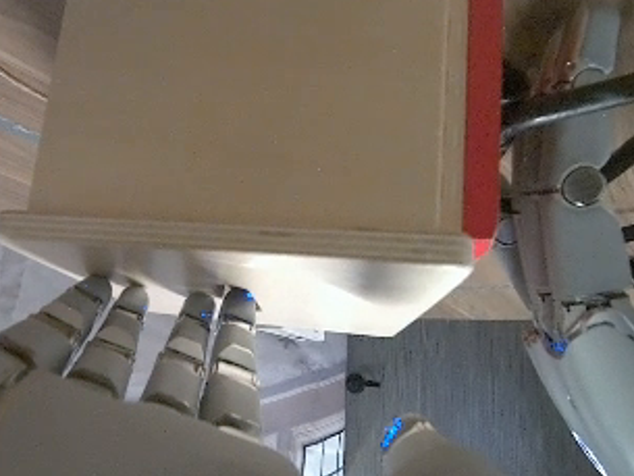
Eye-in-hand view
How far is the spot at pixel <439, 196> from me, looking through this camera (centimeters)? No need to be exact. About 12 cm.
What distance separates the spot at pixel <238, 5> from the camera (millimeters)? About 134 mm.
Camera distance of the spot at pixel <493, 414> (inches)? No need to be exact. About 74 in.
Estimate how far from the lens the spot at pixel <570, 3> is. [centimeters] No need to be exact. About 21 cm.
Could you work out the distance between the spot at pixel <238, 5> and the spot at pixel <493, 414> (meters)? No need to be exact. About 1.97 m.
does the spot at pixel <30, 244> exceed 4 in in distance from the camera Yes.
